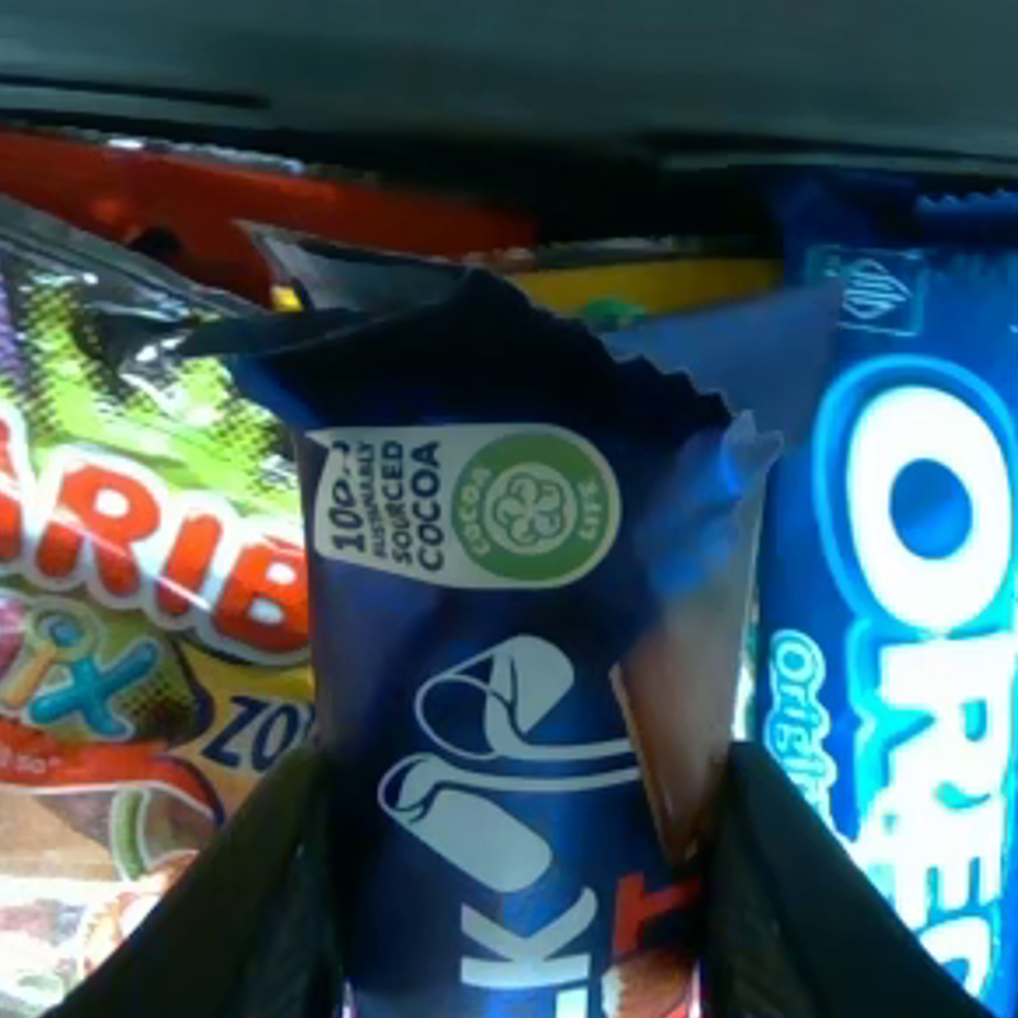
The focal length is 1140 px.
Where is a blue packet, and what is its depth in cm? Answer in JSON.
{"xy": [529, 474], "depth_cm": 6.9}
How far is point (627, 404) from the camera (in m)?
0.07
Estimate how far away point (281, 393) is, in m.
0.07
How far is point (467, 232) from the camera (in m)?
0.17
